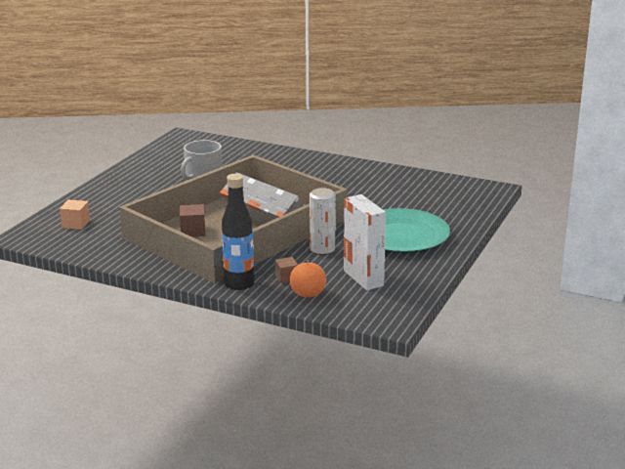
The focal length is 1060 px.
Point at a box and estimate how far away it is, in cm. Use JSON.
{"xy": [364, 241], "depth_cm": 205.5}
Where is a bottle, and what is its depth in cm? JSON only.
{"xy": [237, 237], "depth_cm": 204.6}
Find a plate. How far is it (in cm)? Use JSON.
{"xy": [413, 230], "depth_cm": 232.4}
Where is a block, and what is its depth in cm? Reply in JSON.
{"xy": [284, 269], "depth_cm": 210.7}
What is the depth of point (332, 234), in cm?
221.5
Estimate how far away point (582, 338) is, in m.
3.057
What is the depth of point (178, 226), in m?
2.352
